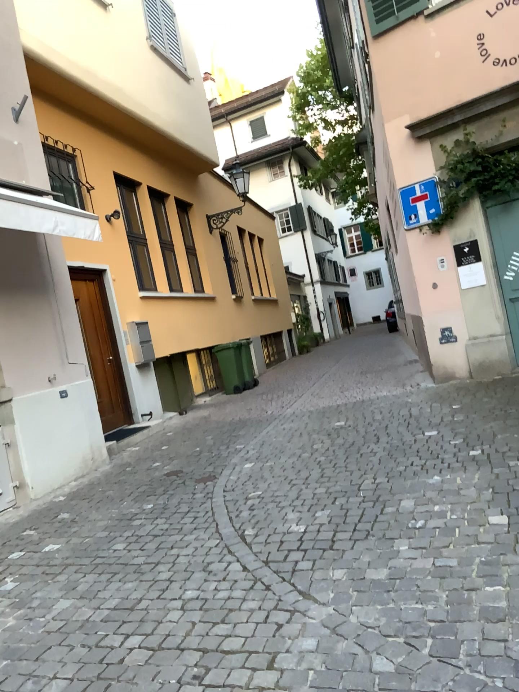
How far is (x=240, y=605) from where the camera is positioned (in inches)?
109

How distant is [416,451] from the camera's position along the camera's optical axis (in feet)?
15.2

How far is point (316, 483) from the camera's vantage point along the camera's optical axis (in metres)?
4.38

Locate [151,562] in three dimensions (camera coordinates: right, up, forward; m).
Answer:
(-0.64, -1.35, 3.47)

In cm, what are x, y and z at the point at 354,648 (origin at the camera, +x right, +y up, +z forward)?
(38, -122, 227)

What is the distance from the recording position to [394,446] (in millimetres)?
4926

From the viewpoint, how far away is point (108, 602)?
3018 millimetres

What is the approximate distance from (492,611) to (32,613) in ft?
7.44

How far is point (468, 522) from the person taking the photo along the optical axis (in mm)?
3180

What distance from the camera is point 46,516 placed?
4727 mm

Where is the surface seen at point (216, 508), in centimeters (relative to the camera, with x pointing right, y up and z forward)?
(-31, -126, 428)

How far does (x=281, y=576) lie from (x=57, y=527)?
218 centimetres

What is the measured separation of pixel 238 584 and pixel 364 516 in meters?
0.96

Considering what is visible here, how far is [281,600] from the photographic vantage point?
2756 mm

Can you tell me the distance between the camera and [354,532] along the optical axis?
3357 millimetres
